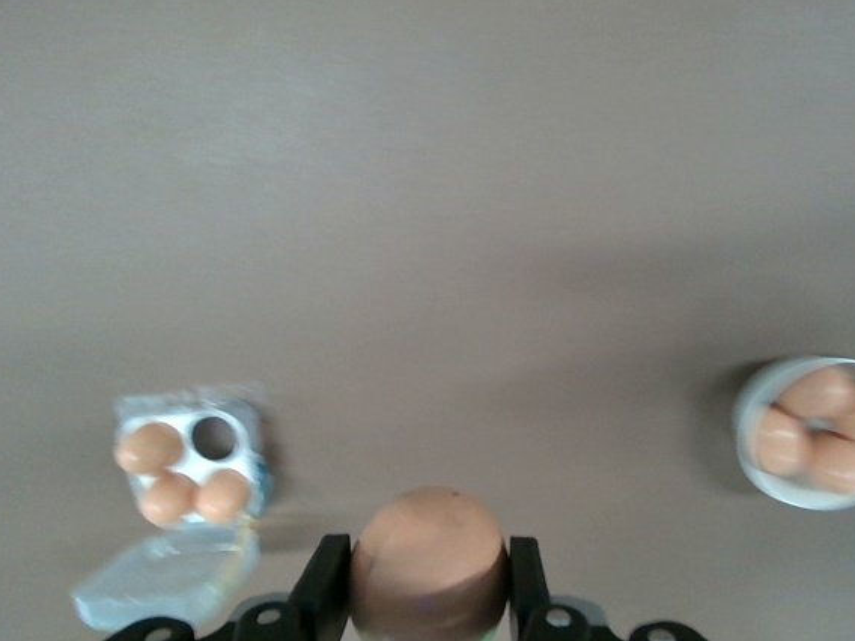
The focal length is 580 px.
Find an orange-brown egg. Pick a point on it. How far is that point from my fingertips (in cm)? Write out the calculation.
Where the fingertips would meet: pixel (431, 569), depth ≈ 16.4 cm
Orange-brown egg: pixel (151, 449), depth ≈ 44.5 cm
Forward = object depth − fingertip depth = 44.5 − 16.4 = 28.1 cm
Right of the fingertips ≈ -23.4 cm
Down from the fingertips ≈ 1.1 cm
Straight-line distance = √(forward² + right² + down²) = √(28.1² + (-23.4)² + 1.1²) = 36.6 cm
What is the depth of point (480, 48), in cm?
39.6
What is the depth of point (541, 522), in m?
0.504
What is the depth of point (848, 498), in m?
0.434
